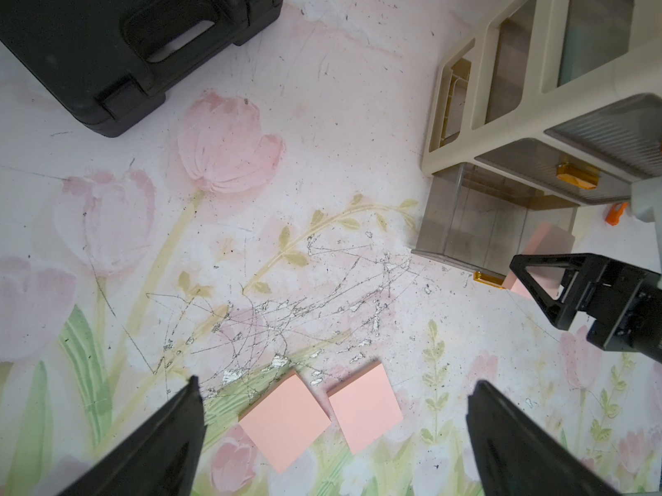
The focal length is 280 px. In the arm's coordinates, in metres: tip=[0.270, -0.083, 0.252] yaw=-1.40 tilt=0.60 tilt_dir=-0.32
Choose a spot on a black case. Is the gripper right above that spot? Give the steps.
Black case: at (84, 44)
Where the gripper would land: (274, 299)
Error right in the picture ≈ -0.155 m
Error up in the picture ≈ 0.204 m
Picture right, in the arm's axes = (cos(yaw), sin(yaw)) = (cos(-1.40), sin(-1.40)) = (0.170, -0.985)
Picture up, in the arm's axes = (-sin(yaw), cos(yaw)) = (0.985, 0.170)
Move = error right × picture right + error up × picture up = -0.155 × (0.170, -0.985) + 0.204 × (0.985, 0.170) = (0.175, 0.187) m
Goal = tip + move = (0.270, -0.083) + (0.175, 0.187) = (0.445, 0.104) m
Length of the move = √(0.175² + 0.187²) = 0.256 m
Lined up (within 0.02 m)? 0.256 ≥ 0.02, so no
